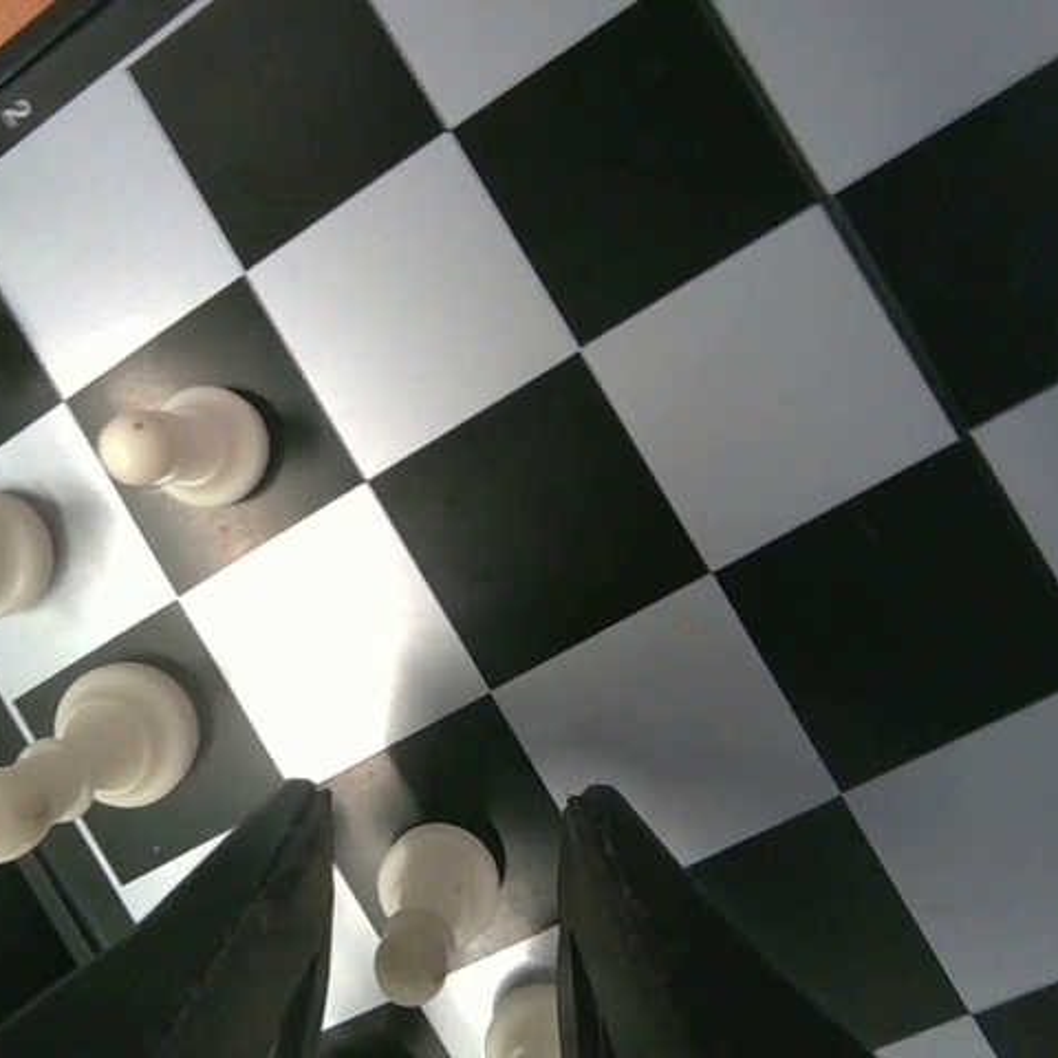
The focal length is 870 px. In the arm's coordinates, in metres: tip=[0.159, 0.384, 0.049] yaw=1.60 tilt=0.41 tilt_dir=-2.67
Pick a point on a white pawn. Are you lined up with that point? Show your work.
White pawn: pixel (439, 887)
Going straight down, the gripper lands at: (479, 775)
Error right in the image ≈ -0.004 m
Error up in the image ≈ -0.013 m
Image right, in the arm's axes = (cos(yaw), sin(yaw)) = (cos(1.60), sin(1.60)) = (-0.029, 1.000)
Image up, in the arm's axes = (-sin(yaw), cos(yaw)) = (-1.000, -0.029)
Move = error right · image right + error up · image up = -0.004 · (-0.029, 1.000) + (-0.013) · (-1.000, -0.029) = (0.013, -0.004) m
New position = tip + move = (0.159, 0.384) + (0.013, -0.004) = (0.172, 0.380) m
Distance to move = √(0.013² + (-0.004)²) = 0.014 m
Lined up (within 0.02 m)? 0.014 < 0.02, so yes
